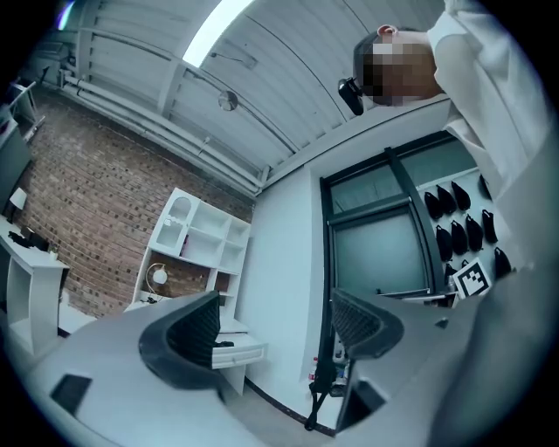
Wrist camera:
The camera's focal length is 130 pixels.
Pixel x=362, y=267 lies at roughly 103.9 centimeters from the camera.
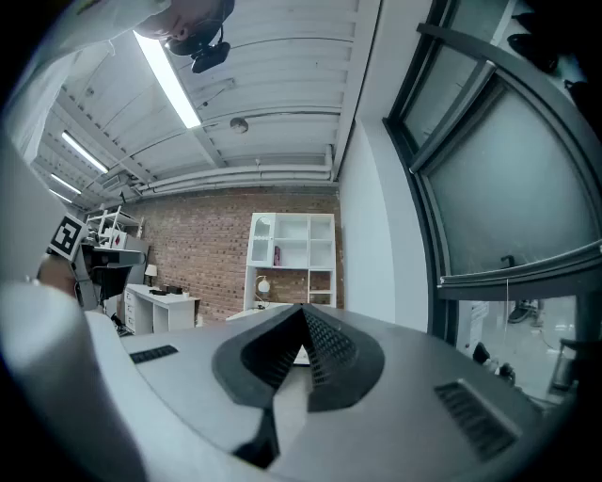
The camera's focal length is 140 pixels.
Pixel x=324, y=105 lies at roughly 123.7 centimeters from the camera.
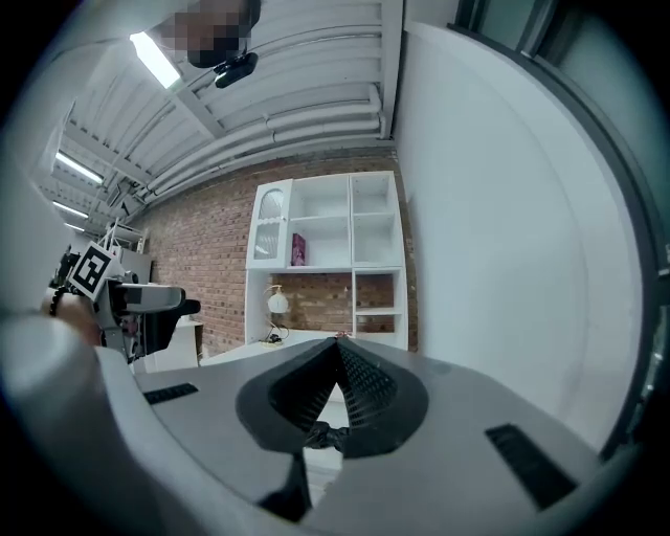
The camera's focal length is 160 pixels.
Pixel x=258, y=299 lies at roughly 106.3 centimeters from the camera.
